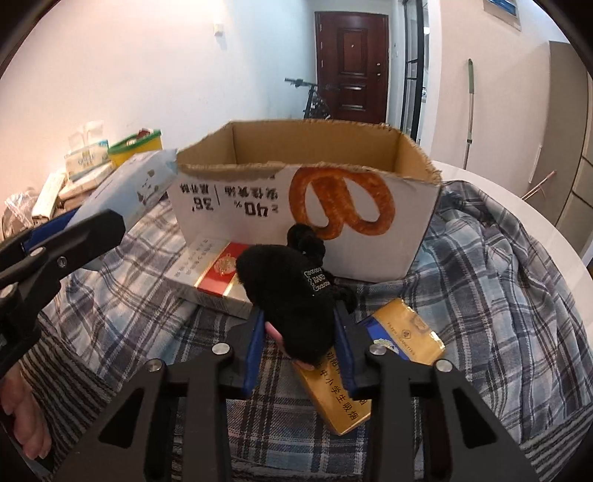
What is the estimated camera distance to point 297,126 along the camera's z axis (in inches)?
8.94

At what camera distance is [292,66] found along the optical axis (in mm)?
1977

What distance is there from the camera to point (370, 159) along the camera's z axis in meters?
0.231

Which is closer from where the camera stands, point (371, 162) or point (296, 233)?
point (296, 233)

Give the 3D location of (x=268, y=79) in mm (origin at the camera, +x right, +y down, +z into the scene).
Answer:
(-231, -1422, 1533)

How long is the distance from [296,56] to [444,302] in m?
2.986

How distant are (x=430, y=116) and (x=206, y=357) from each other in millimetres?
1682

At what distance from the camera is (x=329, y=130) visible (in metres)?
0.221

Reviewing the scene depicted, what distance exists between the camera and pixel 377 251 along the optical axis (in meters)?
0.153

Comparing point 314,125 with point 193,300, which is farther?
point 314,125

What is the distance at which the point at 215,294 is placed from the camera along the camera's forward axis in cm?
14.5

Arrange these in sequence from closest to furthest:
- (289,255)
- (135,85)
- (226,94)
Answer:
(289,255) → (135,85) → (226,94)

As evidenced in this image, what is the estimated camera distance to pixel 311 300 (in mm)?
106

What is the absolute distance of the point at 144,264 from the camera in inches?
8.12

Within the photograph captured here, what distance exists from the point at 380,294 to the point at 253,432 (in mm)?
130

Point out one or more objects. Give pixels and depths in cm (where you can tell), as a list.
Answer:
- gold carton [403, 333]: 12.3 cm
- black plush toy [292, 292]: 10.8 cm
- white round table [530, 211]
- pack [136, 185]: 9.4 cm

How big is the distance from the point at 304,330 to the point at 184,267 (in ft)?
0.372

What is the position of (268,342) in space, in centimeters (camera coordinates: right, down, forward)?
(-1.8, 6.5, 14.7)
